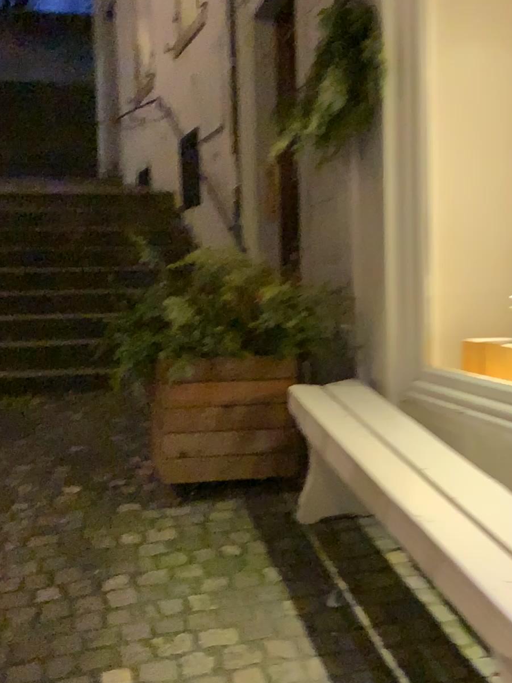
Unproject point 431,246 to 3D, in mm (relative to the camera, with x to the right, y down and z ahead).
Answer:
(584, -316, 3020)

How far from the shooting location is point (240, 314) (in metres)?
3.41

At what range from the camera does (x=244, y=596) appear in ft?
8.59

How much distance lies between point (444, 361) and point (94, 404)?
7.71 ft

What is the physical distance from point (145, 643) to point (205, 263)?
61.9 inches

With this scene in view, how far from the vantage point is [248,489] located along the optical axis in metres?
3.47

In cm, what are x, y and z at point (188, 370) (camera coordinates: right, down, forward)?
(-25, 11, 335)

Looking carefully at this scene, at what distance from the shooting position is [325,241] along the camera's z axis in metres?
3.63

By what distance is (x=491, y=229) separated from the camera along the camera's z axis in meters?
3.14

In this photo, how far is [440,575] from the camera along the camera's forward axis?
6.37 feet

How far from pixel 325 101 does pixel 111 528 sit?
1.66 meters

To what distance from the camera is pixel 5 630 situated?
248cm

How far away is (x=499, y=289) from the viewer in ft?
10.4

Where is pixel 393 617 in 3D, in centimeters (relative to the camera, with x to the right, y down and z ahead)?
(37, 74, 245)

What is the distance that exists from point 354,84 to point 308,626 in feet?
6.04

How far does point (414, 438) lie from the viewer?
8.39 ft
